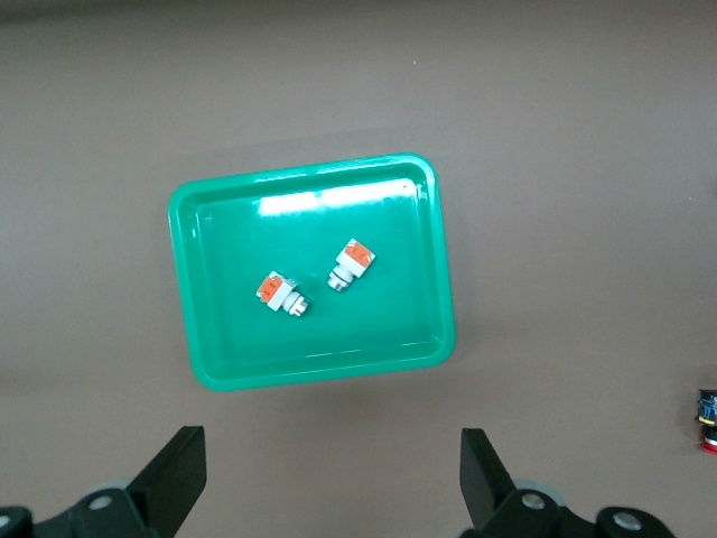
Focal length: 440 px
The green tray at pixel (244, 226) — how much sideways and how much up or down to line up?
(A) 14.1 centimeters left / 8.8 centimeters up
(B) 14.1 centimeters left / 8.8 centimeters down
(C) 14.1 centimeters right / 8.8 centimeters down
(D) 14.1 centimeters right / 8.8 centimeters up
A
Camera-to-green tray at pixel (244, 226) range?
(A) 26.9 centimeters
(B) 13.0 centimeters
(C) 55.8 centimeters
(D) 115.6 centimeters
C
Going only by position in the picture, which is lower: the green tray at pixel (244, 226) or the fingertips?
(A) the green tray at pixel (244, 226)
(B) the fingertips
B
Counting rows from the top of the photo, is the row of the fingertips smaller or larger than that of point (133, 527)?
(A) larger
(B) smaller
B
